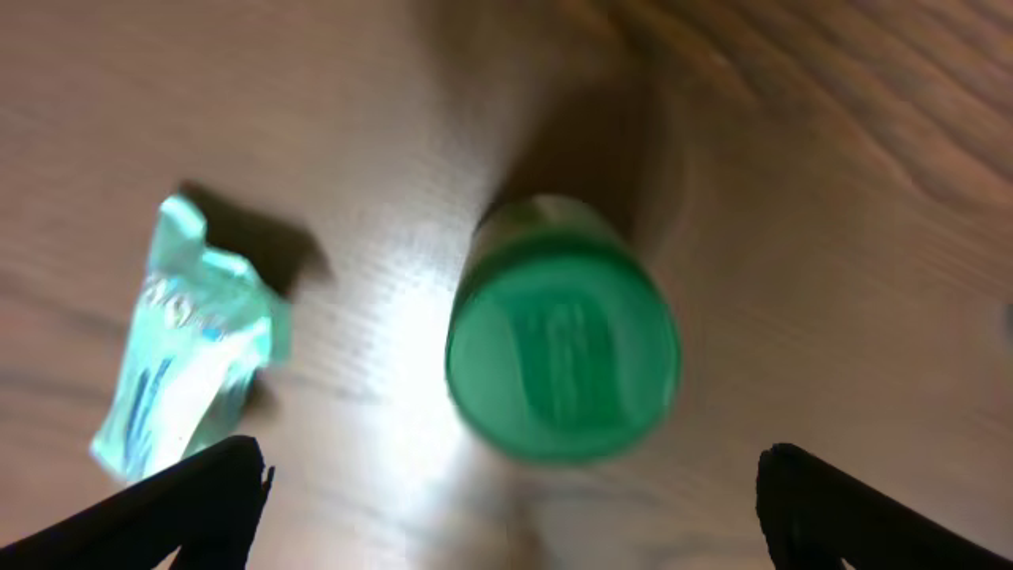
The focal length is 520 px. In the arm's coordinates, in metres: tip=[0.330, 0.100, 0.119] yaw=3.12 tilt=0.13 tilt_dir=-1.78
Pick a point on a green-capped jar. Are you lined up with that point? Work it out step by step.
Green-capped jar: pixel (564, 352)
Spot straight below the gripper: (504, 352)
Gap right in the image: about 0.016 m
Gap up in the image: about -0.001 m
Image right, in the arm's axes = (cos(yaw), sin(yaw)) = (cos(3.12), sin(3.12)) = (-1.000, 0.022)
Image up, in the arm's axes = (-sin(yaw), cos(yaw)) = (-0.022, -1.000)
Move = gap right * image right + gap up * image up = 0.016 * (-1.000, 0.022) + (-0.001) * (-0.022, -1.000) = (-0.016, 0.001) m
Target = tip + move = (0.330, 0.100) + (-0.016, 0.001) = (0.314, 0.101) m
Length of the move = sqrt((-0.016)^2 + 0.001^2) = 0.016 m
Lined up (within 0.02 m)? 0.016 < 0.02, so yes
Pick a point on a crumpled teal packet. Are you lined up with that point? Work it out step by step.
Crumpled teal packet: pixel (181, 342)
Spot straight below the gripper: (504, 352)
Gap right in the image: about -0.118 m
Gap up in the image: about -0.019 m
Image right, in the arm's axes = (cos(yaw), sin(yaw)) = (cos(3.12), sin(3.12)) = (-1.000, 0.022)
Image up, in the arm's axes = (-sin(yaw), cos(yaw)) = (-0.022, -1.000)
Move = gap right * image right + gap up * image up = -0.118 * (-1.000, 0.022) + (-0.019) * (-0.022, -1.000) = (0.118, 0.016) m
Target = tip + move = (0.330, 0.100) + (0.118, 0.016) = (0.448, 0.116) m
Length of the move = sqrt(0.118^2 + 0.016^2) = 0.119 m
Lined up (within 0.02 m)? 0.119 >= 0.02, so no
